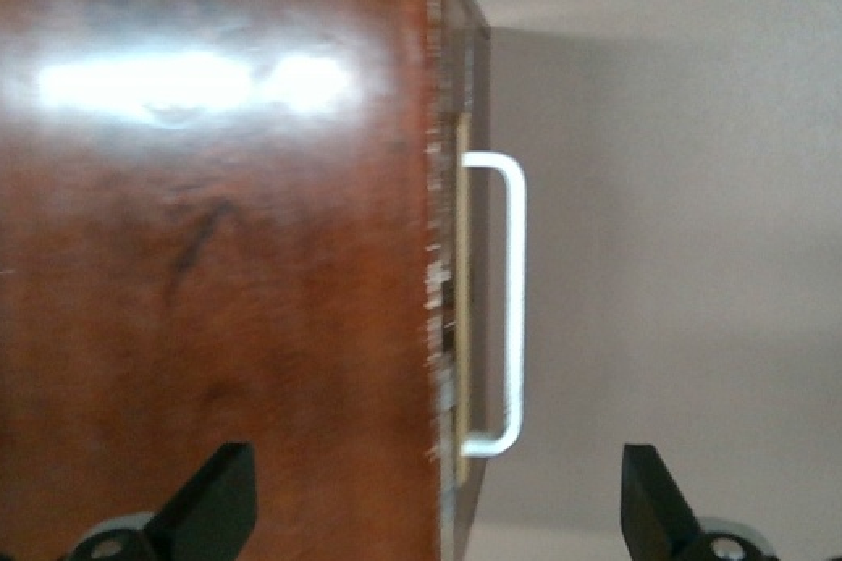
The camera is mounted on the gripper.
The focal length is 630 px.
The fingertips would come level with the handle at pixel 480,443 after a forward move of 0.184 m.
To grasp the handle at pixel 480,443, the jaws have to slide right.
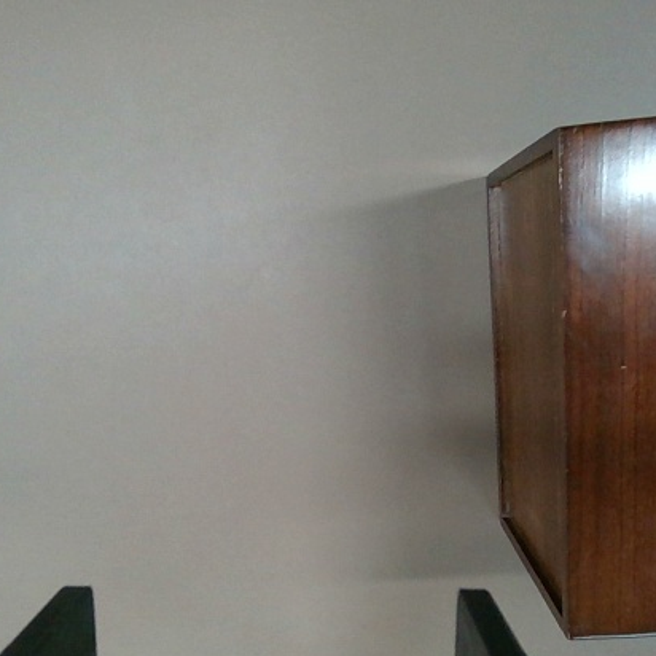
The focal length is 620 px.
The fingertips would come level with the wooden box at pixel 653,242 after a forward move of 0.227 m.
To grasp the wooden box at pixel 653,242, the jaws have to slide right.
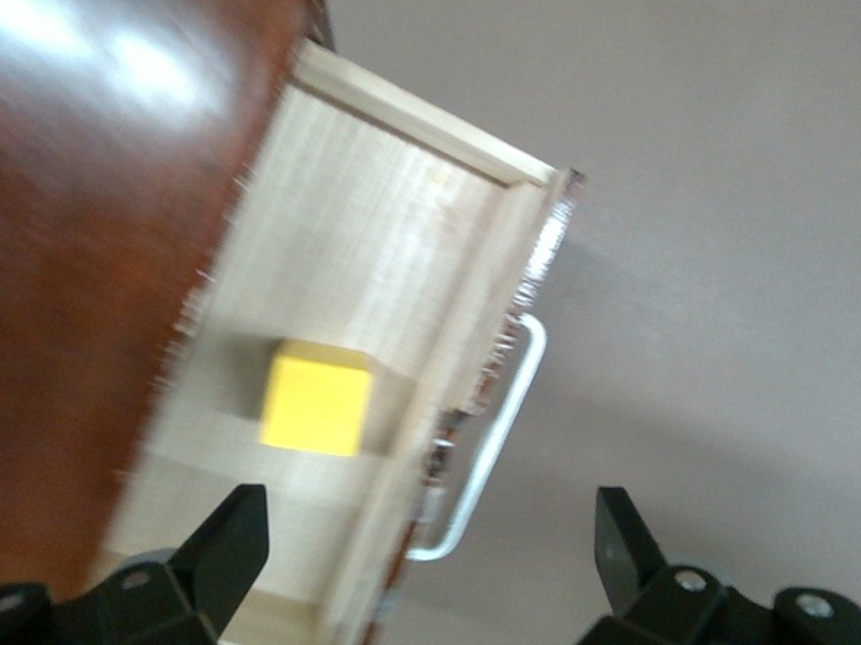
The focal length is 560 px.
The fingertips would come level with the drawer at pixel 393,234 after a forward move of 0.192 m.
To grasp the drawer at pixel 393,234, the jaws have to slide left.
